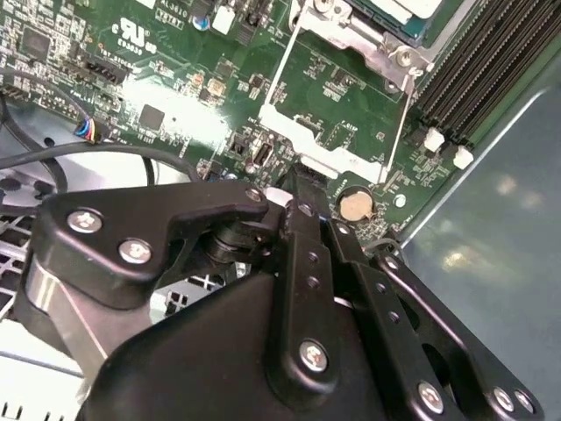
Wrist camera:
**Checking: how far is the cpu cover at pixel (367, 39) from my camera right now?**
15.8 cm.

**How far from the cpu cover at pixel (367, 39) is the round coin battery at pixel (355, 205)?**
8.8 cm.

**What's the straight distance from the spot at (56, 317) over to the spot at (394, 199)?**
18.3 cm.

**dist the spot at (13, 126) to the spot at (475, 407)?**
22.3 cm.

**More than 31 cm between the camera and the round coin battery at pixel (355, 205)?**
No.

